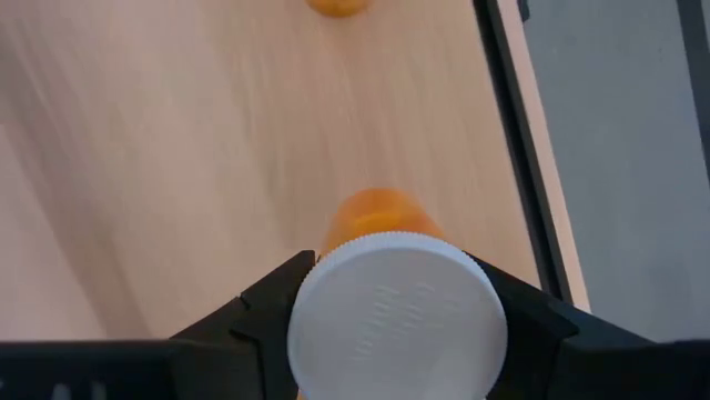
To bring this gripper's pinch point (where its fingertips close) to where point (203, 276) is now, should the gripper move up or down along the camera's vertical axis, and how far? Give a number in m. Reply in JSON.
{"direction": "down", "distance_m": 0.021}

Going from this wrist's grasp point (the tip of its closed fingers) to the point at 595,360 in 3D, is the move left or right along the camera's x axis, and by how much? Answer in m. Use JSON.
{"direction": "right", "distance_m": 0.024}

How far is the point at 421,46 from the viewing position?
181mm

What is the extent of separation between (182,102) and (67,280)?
15.0cm

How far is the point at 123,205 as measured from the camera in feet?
0.73

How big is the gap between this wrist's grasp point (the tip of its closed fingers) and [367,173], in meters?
0.09

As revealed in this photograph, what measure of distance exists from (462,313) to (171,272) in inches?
8.53

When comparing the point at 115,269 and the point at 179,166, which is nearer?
the point at 179,166

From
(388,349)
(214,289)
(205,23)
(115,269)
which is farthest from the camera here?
(115,269)

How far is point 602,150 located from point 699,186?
0.951 ft

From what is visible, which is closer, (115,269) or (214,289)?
(214,289)

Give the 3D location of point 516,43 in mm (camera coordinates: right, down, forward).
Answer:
(94, -91, 203)

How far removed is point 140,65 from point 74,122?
0.08 m

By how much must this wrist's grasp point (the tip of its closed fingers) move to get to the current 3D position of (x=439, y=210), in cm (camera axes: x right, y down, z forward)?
(3.7, -1.4, 8.6)

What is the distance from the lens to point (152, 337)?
238mm

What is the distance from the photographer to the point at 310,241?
19.2 cm

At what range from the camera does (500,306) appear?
2.75 inches

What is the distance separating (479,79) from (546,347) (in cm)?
15.6

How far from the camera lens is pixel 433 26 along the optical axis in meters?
0.18

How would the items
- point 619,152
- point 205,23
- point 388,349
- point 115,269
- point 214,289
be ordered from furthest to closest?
point 619,152 > point 115,269 > point 214,289 > point 205,23 > point 388,349

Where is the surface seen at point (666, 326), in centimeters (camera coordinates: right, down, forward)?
(82.6, 32.4, 92.9)

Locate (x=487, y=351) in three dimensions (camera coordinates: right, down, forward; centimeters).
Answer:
(2.7, 2.9, 7.0)

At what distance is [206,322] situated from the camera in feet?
0.21

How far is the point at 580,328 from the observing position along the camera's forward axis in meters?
0.06

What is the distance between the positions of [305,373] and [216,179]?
5.39 inches

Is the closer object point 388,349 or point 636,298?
point 388,349

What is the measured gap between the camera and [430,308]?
68mm
